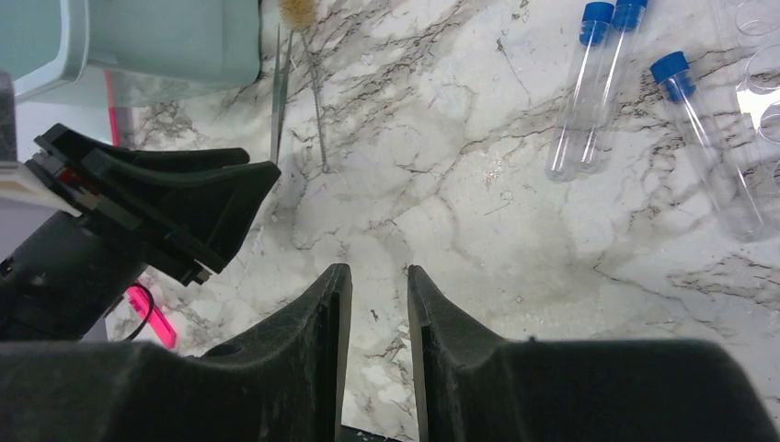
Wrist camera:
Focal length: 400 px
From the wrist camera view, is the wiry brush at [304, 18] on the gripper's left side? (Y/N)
Y
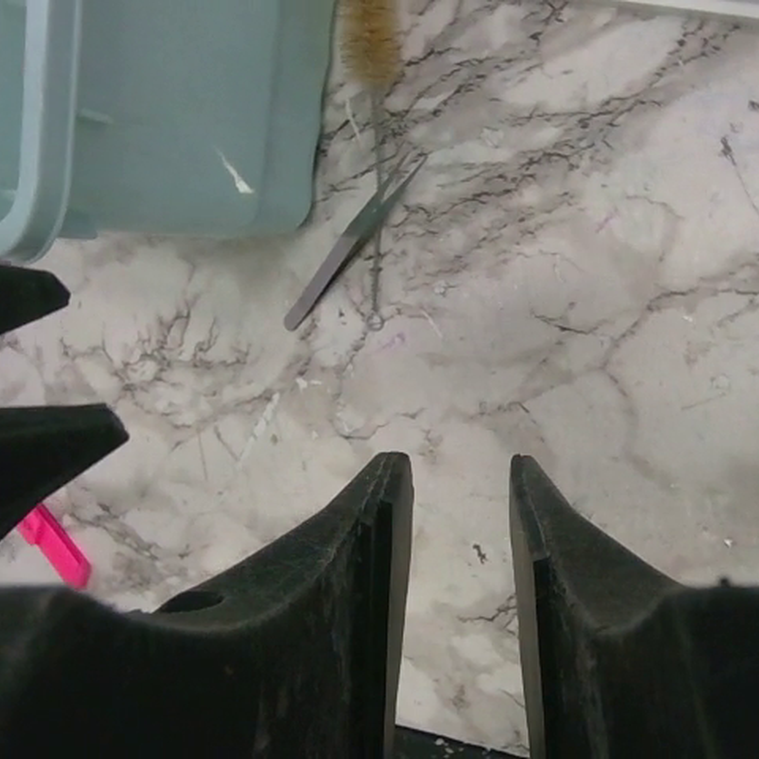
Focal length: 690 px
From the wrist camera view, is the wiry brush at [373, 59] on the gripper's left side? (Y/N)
Y
